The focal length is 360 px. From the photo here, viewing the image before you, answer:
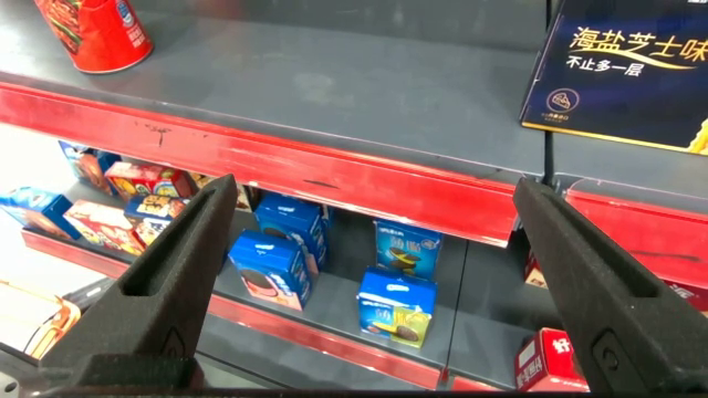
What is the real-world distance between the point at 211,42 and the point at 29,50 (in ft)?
0.636

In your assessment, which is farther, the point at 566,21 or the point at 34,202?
the point at 34,202

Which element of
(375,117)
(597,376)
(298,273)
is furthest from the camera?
(298,273)

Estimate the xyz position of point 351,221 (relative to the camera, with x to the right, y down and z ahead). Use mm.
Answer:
(-5, 45, 686)

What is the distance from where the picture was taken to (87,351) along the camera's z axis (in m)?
0.062

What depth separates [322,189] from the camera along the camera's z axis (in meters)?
0.275

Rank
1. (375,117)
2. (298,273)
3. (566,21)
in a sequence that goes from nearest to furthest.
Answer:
(566,21), (375,117), (298,273)

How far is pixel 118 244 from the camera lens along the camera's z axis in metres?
0.651

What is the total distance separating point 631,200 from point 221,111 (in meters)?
0.294

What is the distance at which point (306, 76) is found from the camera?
0.311 metres

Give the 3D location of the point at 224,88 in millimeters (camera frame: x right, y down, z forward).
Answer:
(-111, -93, 306)

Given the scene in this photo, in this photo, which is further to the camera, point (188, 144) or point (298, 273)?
point (298, 273)

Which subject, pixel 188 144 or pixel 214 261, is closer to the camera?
pixel 214 261

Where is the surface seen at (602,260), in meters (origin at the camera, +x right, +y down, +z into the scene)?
(0.060, 0.015, 0.086)

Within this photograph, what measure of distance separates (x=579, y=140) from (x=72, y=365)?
28.8 centimetres

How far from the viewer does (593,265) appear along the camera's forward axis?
83mm

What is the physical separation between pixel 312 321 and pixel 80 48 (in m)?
0.463

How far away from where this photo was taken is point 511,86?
289 millimetres

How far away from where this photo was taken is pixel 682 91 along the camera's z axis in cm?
21.4

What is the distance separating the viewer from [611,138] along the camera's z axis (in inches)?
9.70

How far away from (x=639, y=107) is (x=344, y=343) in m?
0.485

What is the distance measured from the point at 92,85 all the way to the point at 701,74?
1.479ft

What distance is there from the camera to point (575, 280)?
0.290 ft
